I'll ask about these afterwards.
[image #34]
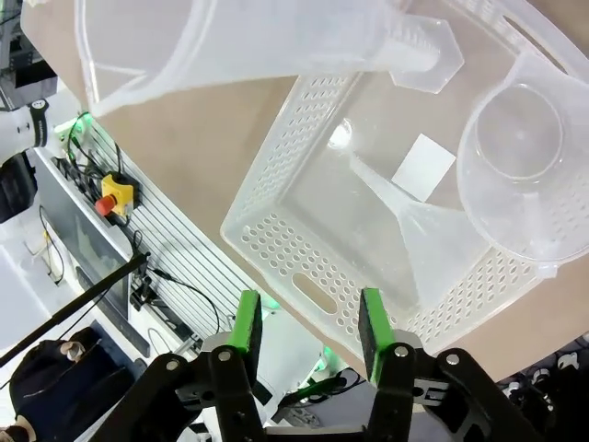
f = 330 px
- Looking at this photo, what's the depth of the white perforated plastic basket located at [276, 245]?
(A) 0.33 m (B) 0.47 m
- (A)
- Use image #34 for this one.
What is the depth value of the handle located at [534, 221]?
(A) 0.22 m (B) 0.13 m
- (A)
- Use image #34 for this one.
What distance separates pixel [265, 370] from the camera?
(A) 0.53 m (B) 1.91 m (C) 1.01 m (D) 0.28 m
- (A)
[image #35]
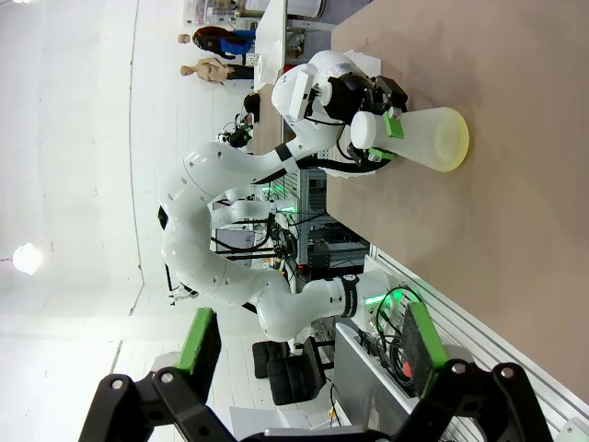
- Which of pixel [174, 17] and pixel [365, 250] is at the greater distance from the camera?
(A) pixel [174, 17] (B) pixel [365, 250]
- (A)
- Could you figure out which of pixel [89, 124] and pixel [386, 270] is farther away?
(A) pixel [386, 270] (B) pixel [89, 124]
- (B)
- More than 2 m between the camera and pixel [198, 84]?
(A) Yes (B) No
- (A)
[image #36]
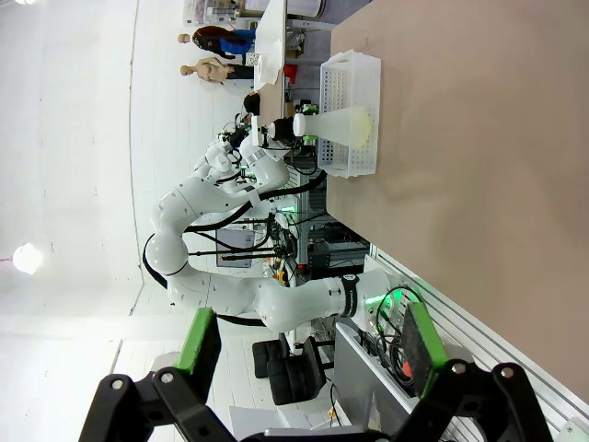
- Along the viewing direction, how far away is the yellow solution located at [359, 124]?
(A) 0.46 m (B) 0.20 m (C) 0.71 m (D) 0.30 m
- (C)
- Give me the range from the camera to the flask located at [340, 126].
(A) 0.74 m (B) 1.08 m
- (A)
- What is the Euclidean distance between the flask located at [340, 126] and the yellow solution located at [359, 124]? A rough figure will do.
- 0.05 m.
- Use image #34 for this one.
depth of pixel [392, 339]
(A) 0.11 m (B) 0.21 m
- (A)
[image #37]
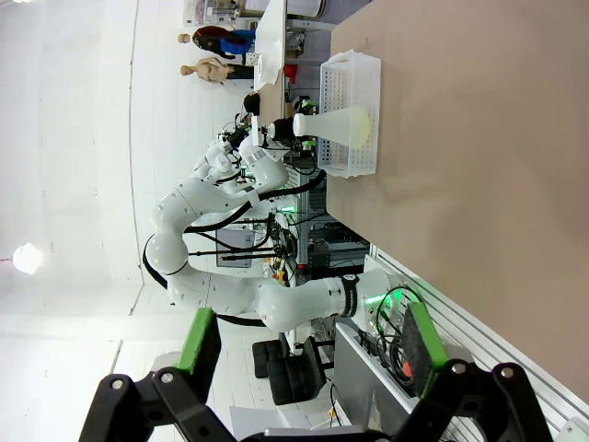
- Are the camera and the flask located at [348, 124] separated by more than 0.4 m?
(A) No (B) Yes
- (B)
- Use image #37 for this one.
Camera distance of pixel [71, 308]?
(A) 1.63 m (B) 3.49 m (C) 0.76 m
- (B)
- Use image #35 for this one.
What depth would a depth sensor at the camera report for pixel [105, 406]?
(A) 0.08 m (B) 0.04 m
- (A)
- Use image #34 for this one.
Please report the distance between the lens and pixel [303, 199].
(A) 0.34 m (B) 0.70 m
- (A)
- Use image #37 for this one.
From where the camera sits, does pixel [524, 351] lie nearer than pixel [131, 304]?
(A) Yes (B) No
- (A)
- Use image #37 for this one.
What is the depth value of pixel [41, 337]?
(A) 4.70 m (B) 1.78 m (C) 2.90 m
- (C)
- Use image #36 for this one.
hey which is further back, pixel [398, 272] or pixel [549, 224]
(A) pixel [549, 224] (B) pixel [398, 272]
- (B)
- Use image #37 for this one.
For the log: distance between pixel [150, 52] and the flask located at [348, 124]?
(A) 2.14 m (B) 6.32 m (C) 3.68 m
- (C)
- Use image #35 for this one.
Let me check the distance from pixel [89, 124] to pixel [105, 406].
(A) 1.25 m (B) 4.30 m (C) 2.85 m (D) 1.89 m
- (B)
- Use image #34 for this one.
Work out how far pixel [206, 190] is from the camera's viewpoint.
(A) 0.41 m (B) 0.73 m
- (A)
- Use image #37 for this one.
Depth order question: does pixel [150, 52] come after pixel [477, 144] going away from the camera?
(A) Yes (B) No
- (A)
